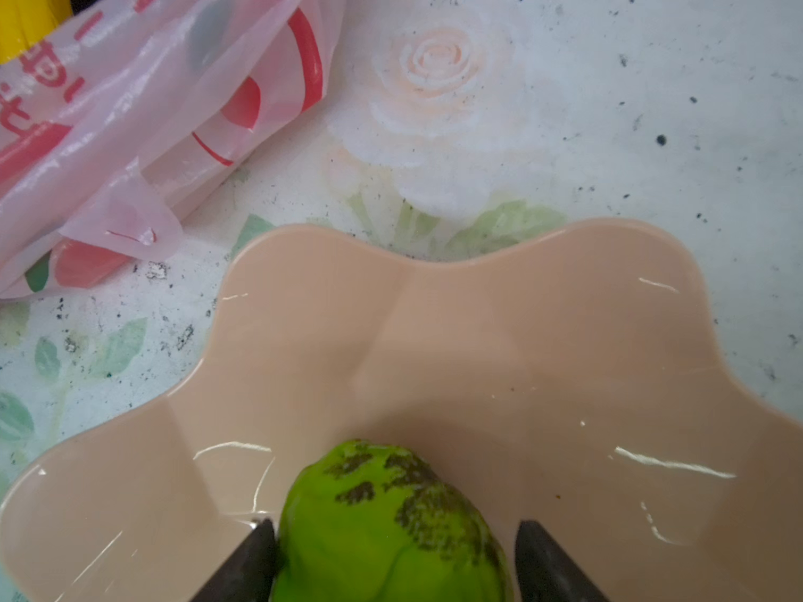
> The peach bowl @ <504, 331> is the target. How far do I shift sideways and vertically to align (m)? No need to be exact. Tell me briefly.
About 0.04 metres right and 0.04 metres up.
> How far is the peach bowl @ <504, 331> beyond where the jaws currently end, along the gripper axis (m)? No need to be exact. Tell me briefly.
Around 0.04 metres forward.
